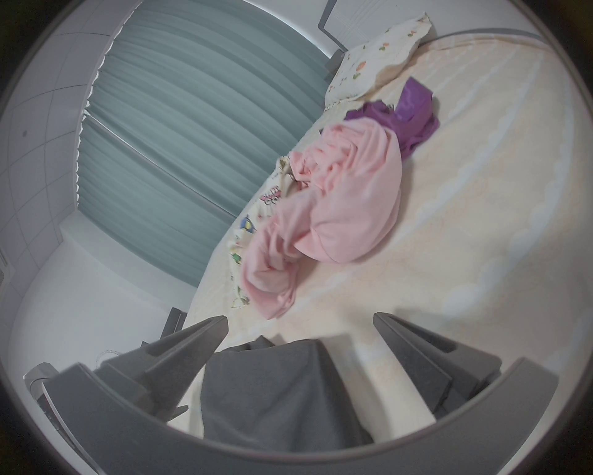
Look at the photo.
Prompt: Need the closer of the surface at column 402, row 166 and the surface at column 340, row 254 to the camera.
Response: the surface at column 340, row 254

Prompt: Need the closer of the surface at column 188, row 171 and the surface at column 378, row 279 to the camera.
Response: the surface at column 378, row 279

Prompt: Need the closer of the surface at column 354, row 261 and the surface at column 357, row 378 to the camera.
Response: the surface at column 357, row 378

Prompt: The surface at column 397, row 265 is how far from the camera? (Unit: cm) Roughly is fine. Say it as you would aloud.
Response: twelve centimetres

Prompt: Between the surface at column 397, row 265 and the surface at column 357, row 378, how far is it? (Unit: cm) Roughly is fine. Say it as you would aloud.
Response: nine centimetres

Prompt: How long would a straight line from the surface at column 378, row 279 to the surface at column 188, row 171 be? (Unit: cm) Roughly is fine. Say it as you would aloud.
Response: one hundred seventy-eight centimetres

